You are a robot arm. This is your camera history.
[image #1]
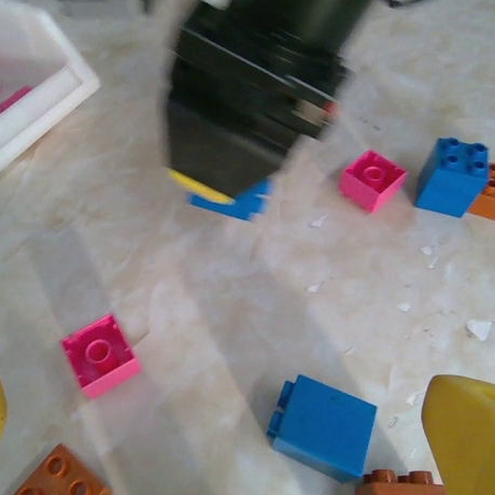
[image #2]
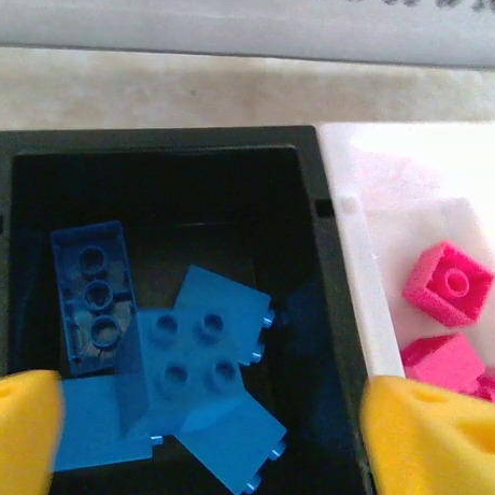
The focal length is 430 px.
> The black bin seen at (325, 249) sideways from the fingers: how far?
1.5 inches to the right
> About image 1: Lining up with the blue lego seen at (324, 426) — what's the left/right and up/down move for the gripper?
2.0 inches to the right, 3.4 inches down
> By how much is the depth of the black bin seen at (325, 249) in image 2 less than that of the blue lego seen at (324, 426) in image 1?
1.7 inches
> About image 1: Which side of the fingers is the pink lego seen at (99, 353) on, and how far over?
2.4 inches to the left
